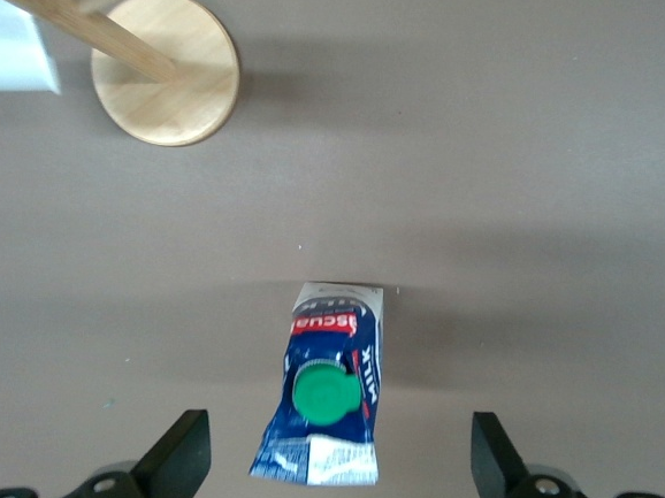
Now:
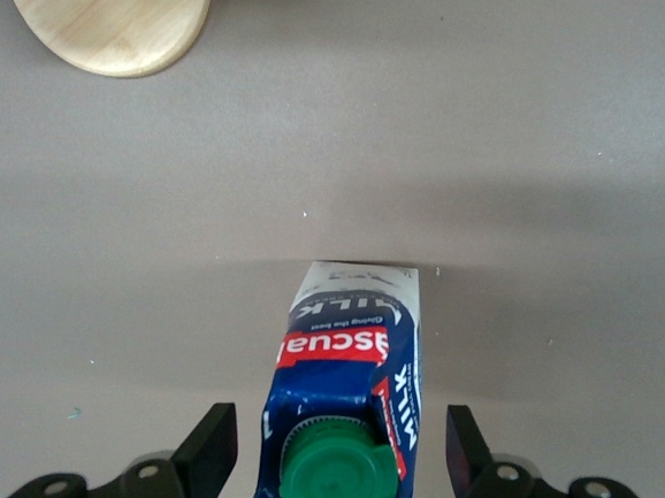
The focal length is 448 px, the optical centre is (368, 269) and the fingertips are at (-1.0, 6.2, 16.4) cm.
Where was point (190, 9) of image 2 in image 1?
[223, 102]
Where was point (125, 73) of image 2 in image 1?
[173, 143]
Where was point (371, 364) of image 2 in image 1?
[346, 334]
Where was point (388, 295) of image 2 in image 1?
[359, 299]
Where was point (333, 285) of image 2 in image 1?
[322, 294]
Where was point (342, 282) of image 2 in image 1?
[328, 292]
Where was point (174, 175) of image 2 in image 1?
[203, 216]
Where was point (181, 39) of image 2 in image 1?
[215, 122]
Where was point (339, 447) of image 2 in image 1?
[327, 374]
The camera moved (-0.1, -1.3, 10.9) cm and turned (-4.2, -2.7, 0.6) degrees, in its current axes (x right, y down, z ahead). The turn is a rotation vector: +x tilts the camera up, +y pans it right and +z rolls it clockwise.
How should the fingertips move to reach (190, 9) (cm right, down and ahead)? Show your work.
In image 1: (223, 102)
Lens distortion: small
With the camera's turn undone = (223, 102) rotated by (4.2, 2.7, -0.6) degrees = (240, 68)
Parallax in y = 68 - 9 = 59 px
Pixels from centre = 68 - 269 = -201 px
Depth = (focal length × move down - pixels from centre × move ahead) / parallax = (448 × (-1.3) - (-201) × 10.9) / 59 = (-582.4 - (-2190.9)) / 59 = 1608.5 / 59 = 27.3 cm
Right of the camera ≈ -11.0 cm
Down from the camera ≈ -16.1 cm
Offset = (right, down, depth) - fingertips = (-11.0, -16.1, 27.3) - (-1.0, 6.2, 16.4) = (-10.0, -22.3, 10.9) cm
Would closing now pinch that exact spot? no
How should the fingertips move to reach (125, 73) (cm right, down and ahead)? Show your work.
In image 1: (173, 143)
Lens distortion: small
With the camera's turn undone = (173, 143) rotated by (4.2, 2.7, -0.6) degrees = (192, 112)
Parallax in x = 192 - 125 = 67 px
Pixels from centre = 192 - 368 = -176 px
Depth = (focal length × move right - pixels from centre × move ahead) / parallax = (448 × (-0.1) - (-176) × 10.9) / 67 = (-44.8 - (-1918.4)) / 67 = 1873.6 / 67 = 28.0 cm
Right of the camera ≈ -15.3 cm
Down from the camera ≈ -12.5 cm
Offset = (right, down, depth) - fingertips = (-15.3, -12.5, 28.0) - (-1.0, 6.2, 16.4) = (-14.3, -18.7, 11.6) cm
Would closing now pinch that exact spot? no
